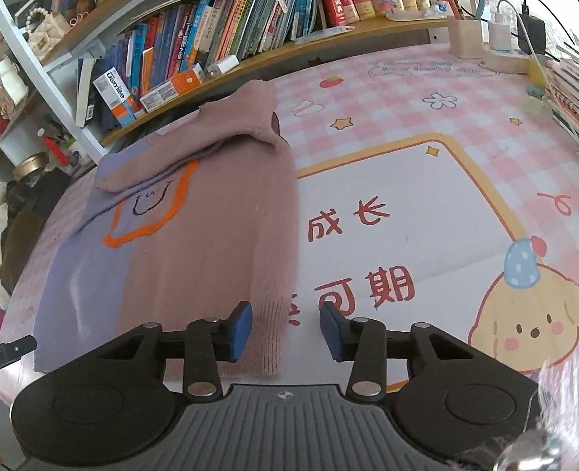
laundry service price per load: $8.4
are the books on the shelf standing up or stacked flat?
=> mostly standing up
which one closer to camera, point (78, 147) or the bookshelf at (172, 50)?
=> the bookshelf at (172, 50)
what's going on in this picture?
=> a black gripper is reaching over a piece of clothing laid out on a table with a cartoon-patterned cover, with a row of books on a shelf behind it.
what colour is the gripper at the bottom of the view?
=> the gripper is black.
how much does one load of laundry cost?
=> $8.4
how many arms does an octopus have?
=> an octopus has eight arms.
